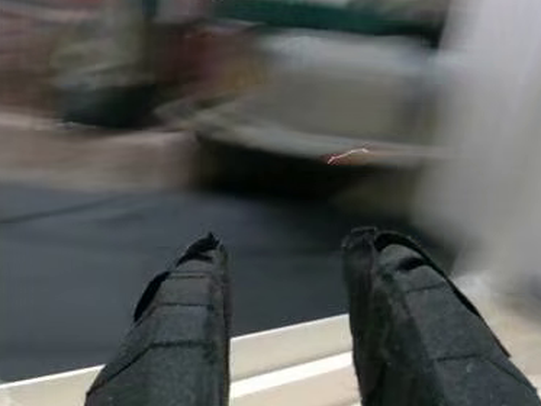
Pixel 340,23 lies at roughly 91.1 cm from the camera.
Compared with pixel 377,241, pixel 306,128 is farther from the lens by 80.2 cm.
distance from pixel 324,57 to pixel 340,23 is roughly 8.2 cm
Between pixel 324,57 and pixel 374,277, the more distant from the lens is pixel 324,57.
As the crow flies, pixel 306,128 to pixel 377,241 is 81.1 cm.
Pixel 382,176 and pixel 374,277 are 89.6 cm apart.
